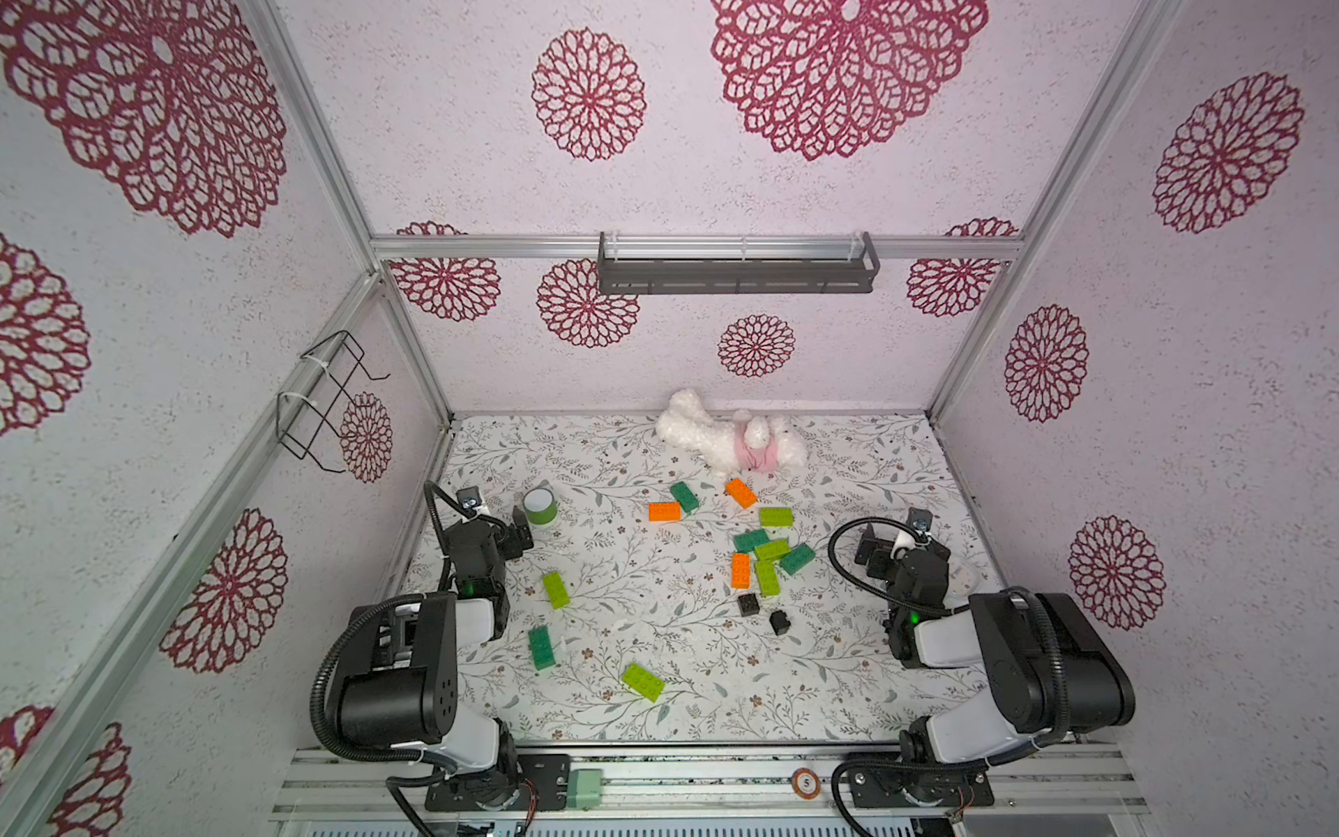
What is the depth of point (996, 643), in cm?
50.1
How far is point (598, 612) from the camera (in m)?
0.93
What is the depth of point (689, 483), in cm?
110.7
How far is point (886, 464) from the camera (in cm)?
114.7
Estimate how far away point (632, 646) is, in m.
0.89
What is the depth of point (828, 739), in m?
0.80
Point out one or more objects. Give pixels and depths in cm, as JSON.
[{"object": "white pink plush toy", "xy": [740, 442], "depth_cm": 104.7}]
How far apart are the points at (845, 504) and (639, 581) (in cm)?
45.8
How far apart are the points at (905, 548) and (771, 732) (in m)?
0.36
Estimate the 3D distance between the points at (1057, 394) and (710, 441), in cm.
61.8
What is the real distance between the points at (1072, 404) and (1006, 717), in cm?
63.6
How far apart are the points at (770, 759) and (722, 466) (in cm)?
53.6
